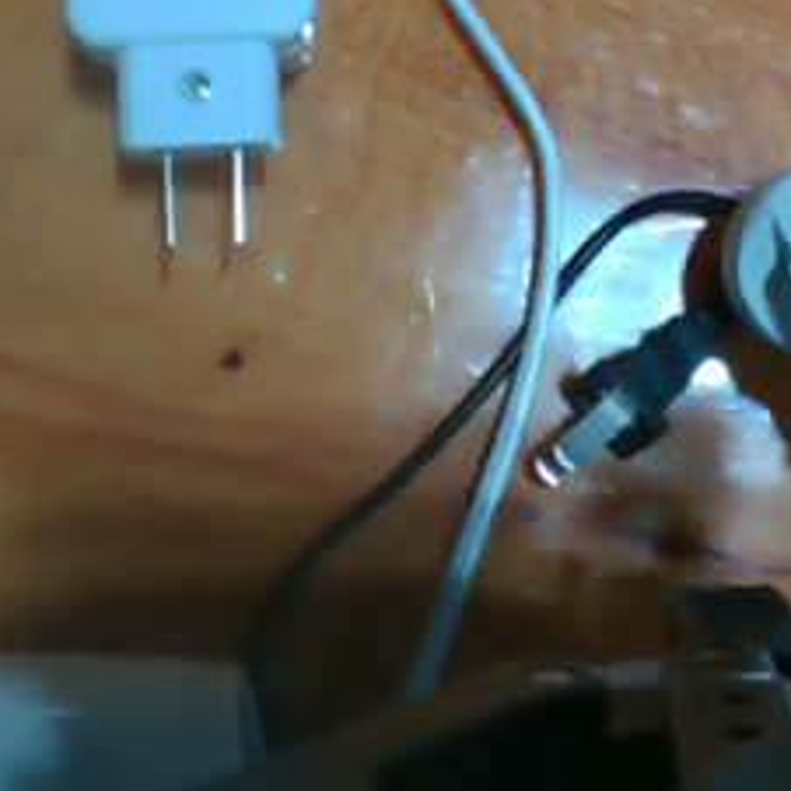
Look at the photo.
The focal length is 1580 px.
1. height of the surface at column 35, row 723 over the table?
2.1 inches
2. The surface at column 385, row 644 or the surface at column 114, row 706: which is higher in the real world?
The surface at column 114, row 706
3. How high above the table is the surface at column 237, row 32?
1.8 inches
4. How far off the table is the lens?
12.5 inches
